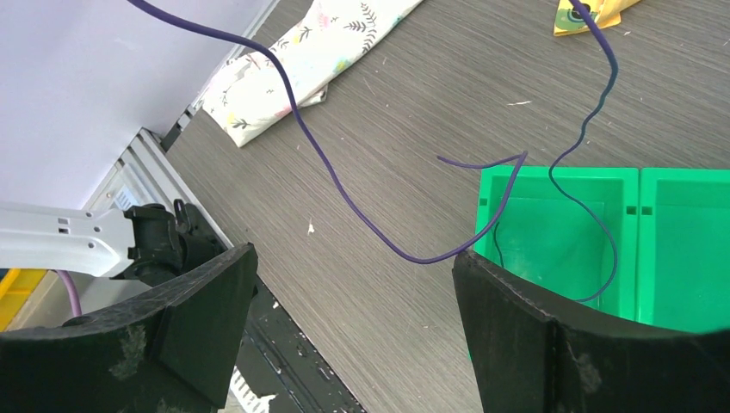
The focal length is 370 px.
**Which side would I find the green plastic two-compartment bin near <667, 292> on relative to my fingers, left or right?
a: left b: right**
b

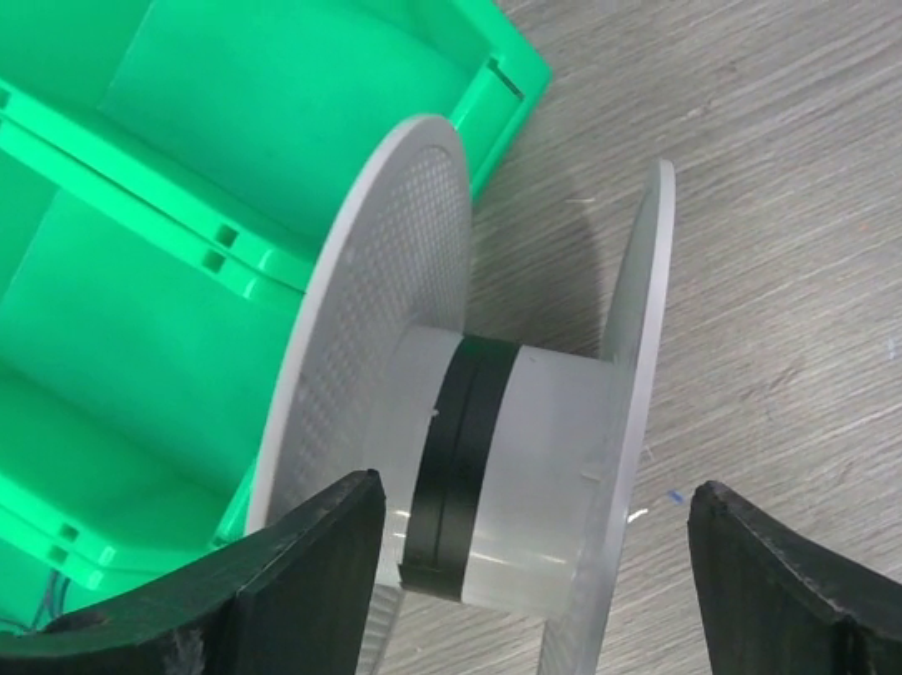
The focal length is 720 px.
**Which side would I find the green plastic bin near <69, 339> on relative to my fingers, left or right?
a: right b: left**
b

